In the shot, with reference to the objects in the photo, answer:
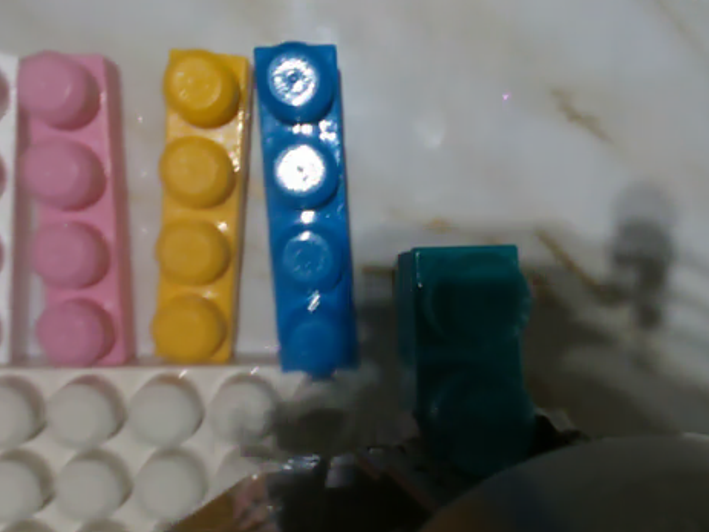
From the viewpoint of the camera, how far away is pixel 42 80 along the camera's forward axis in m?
0.255

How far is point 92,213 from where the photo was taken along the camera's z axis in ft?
0.909

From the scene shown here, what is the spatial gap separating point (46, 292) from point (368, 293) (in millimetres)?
134

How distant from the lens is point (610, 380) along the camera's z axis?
31.4 cm

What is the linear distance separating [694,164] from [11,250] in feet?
0.952

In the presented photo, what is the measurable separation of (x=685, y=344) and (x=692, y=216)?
0.057 meters

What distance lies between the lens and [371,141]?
0.979 feet

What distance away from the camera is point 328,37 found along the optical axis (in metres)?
0.293

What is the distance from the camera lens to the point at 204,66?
0.254 metres

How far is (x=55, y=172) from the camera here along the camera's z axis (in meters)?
0.258

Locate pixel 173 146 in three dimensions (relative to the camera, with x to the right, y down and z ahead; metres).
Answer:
(-0.068, -0.045, 0.259)

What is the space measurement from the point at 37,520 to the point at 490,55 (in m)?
0.272

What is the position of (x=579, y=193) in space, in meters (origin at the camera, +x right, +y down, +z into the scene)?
(0.098, -0.031, 0.304)

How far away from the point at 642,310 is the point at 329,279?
150mm

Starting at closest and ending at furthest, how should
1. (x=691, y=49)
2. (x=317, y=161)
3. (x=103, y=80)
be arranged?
(x=317, y=161) → (x=103, y=80) → (x=691, y=49)

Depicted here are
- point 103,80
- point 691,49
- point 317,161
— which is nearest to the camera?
point 317,161

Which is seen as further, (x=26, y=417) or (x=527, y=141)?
(x=527, y=141)

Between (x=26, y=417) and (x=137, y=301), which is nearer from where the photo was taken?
(x=26, y=417)

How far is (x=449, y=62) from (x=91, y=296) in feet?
0.582

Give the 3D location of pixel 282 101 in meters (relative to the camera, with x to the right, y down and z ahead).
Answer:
(-0.025, -0.057, 0.242)

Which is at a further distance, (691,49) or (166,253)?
(691,49)

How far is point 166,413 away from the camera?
27.7cm

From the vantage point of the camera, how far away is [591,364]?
0.313 meters
